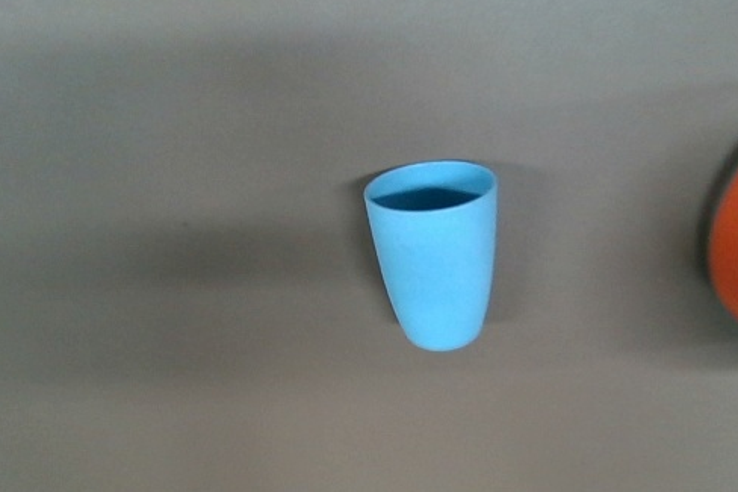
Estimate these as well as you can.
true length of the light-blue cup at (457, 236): 4.7 in
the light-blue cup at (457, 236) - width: 2.7 in
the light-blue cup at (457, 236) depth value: 12.9 in
